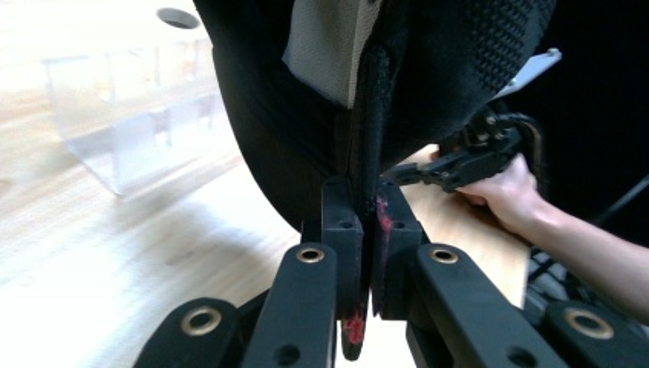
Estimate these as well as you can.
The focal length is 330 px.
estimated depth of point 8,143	231 mm
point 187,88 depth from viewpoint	316 mm
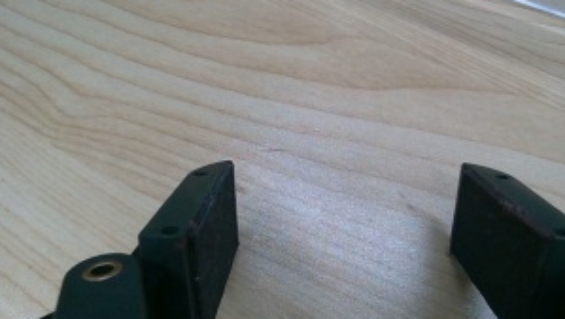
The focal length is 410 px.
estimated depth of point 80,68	143 mm
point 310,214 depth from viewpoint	110 mm
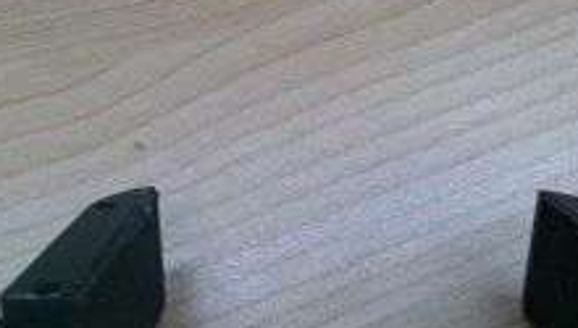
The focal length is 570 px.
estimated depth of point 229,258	111 mm
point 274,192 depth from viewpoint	119 mm
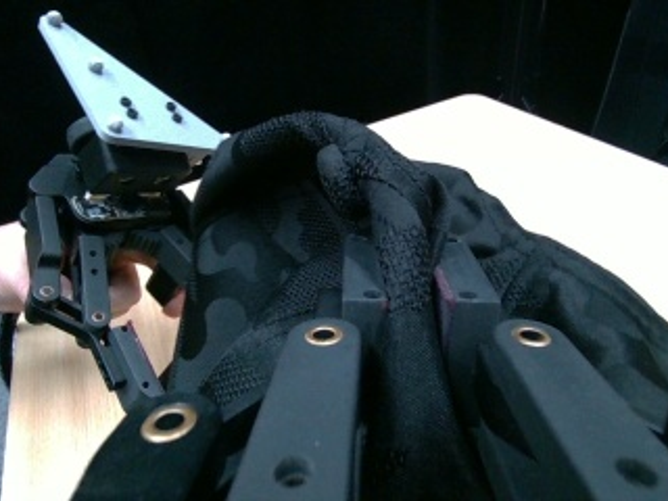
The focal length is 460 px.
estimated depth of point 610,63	1113 mm
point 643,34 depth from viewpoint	1036 mm
